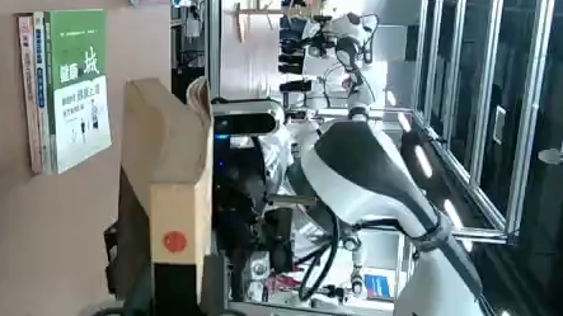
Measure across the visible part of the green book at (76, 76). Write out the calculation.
Actual size ≈ 23.6 cm
Opposite edges: (73, 10), (81, 161)
Size in pixels = √((81 − 73)² + (161 − 10)²) = 151 px
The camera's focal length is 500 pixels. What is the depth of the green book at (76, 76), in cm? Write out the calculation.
Depth = focal length × actual size ÷ size in pixels = 500 × 23.6 ÷ 151 = 78.1 cm
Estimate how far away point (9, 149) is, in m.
0.677
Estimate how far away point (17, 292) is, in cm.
70.7
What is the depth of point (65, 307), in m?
0.846
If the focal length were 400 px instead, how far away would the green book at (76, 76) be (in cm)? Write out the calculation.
Depth = focal length × actual size ÷ size in pixels = 400 × 23.6 ÷ 151 = 62.5 cm
